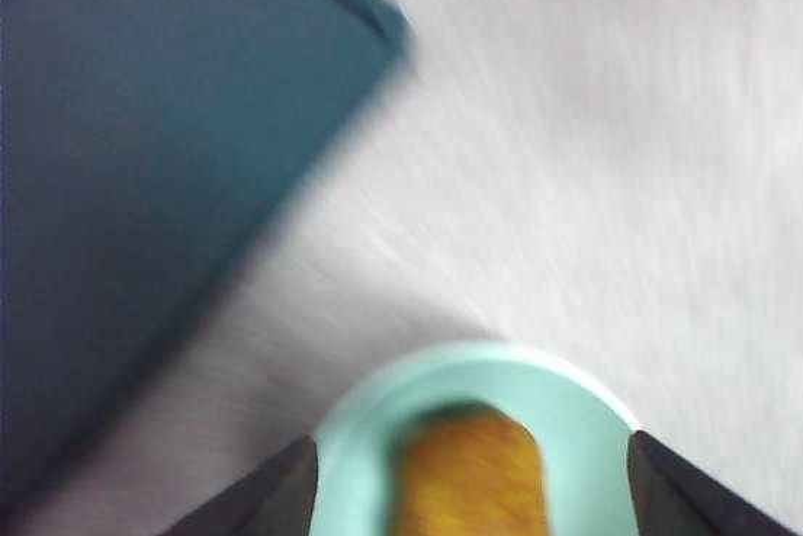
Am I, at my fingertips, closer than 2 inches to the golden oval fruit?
No.
